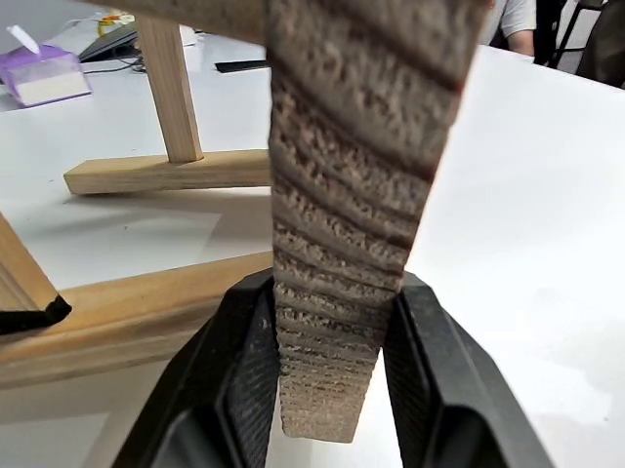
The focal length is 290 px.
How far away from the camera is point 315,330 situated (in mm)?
75

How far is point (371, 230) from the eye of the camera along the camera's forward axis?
0.199 ft

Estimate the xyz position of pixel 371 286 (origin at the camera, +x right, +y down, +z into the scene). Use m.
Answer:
(0.012, 0.008, 0.067)

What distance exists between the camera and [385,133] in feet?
0.17

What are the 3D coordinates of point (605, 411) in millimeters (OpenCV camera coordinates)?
(130, 73, 131)

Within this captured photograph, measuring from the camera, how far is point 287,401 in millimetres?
93

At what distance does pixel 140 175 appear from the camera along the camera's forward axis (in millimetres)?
239

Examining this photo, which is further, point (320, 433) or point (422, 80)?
point (320, 433)

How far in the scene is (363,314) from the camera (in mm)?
71

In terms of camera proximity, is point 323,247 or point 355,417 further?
point 355,417

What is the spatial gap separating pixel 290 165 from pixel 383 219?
0.02 m

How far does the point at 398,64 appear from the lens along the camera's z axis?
0.05m

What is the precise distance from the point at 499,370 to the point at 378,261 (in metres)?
0.03

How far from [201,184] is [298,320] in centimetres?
20.2

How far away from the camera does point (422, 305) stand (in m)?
0.07

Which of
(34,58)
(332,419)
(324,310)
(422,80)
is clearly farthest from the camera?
(34,58)

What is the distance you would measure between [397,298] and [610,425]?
5.56 inches

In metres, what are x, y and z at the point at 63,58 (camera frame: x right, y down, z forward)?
(-0.373, -0.284, 0.424)

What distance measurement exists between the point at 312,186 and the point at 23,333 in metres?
0.12

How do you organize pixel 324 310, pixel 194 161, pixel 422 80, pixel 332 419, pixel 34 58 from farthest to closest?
pixel 34 58
pixel 194 161
pixel 332 419
pixel 324 310
pixel 422 80

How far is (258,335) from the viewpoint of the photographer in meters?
0.07

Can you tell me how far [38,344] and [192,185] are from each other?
16.1cm

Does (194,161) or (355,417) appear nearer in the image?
(355,417)
